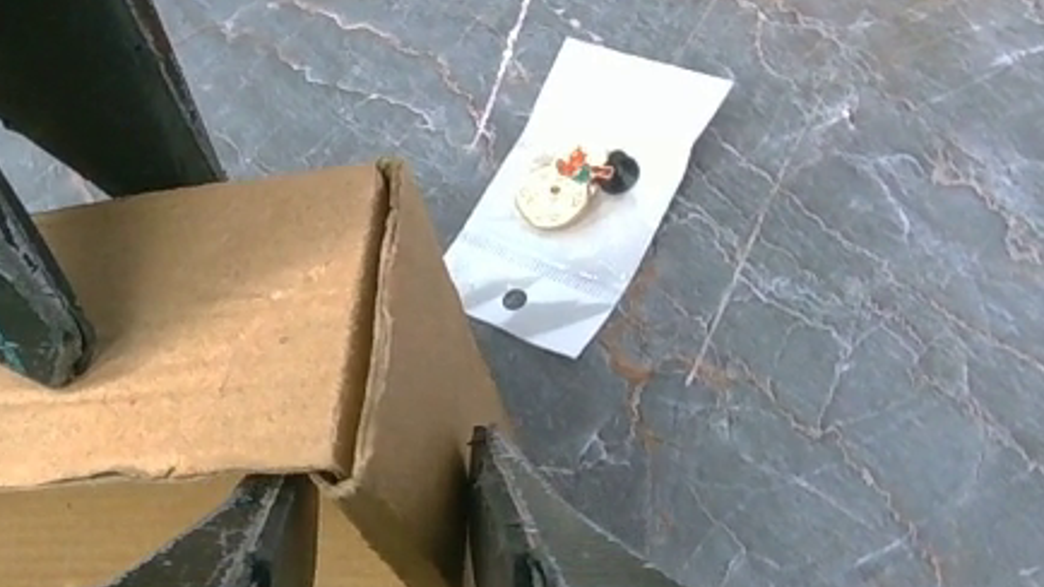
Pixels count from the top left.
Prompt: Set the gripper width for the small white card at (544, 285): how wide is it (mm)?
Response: 41mm, roughly.

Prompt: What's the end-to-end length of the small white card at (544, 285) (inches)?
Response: It measures roughly 3.0in.

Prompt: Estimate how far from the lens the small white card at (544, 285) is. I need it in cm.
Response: It's roughly 22.2cm from the lens.

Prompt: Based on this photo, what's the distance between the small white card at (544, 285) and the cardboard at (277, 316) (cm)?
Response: About 11.0cm apart.

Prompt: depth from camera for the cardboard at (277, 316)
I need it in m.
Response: The camera is 0.124m from the cardboard at (277, 316).

